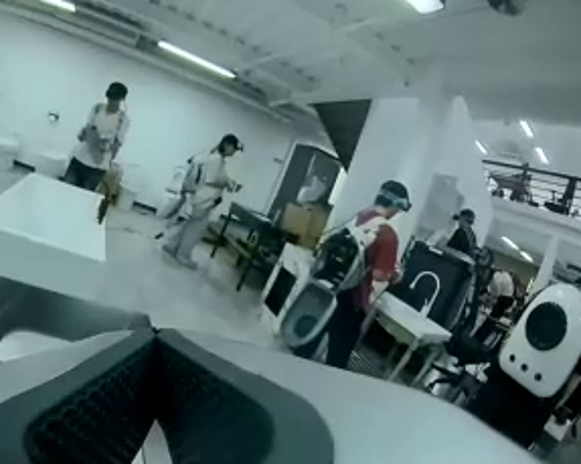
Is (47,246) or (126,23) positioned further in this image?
(126,23)

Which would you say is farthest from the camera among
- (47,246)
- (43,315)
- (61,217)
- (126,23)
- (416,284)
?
(126,23)

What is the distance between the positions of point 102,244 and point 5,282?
1053 mm

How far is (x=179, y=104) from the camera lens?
453.6 centimetres

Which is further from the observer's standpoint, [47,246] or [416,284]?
[416,284]

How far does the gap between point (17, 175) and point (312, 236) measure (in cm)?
409.4

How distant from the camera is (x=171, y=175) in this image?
4854 millimetres

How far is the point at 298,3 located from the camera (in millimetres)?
2106

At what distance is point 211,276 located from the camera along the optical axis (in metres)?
3.641

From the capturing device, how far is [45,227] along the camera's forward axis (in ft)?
6.167

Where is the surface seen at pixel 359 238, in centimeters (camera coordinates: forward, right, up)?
(207.1, 43.5, -4.1)

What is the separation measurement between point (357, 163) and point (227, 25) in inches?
87.50

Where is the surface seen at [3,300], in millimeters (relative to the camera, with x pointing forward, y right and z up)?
(520, -663, -207)

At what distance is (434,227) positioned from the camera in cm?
400.1

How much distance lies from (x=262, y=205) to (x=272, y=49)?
307.8cm

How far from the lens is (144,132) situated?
4.387 m

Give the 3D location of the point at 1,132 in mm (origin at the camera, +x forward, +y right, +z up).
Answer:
(3084, -4365, 1467)

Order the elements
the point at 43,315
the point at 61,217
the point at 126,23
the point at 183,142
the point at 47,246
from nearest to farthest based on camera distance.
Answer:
the point at 43,315
the point at 47,246
the point at 61,217
the point at 126,23
the point at 183,142

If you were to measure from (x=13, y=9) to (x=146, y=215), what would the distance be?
4074mm

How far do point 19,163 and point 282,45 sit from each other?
14.052ft

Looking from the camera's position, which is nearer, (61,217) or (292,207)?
(61,217)

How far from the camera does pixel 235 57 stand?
3566mm

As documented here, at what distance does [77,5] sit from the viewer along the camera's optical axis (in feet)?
8.769
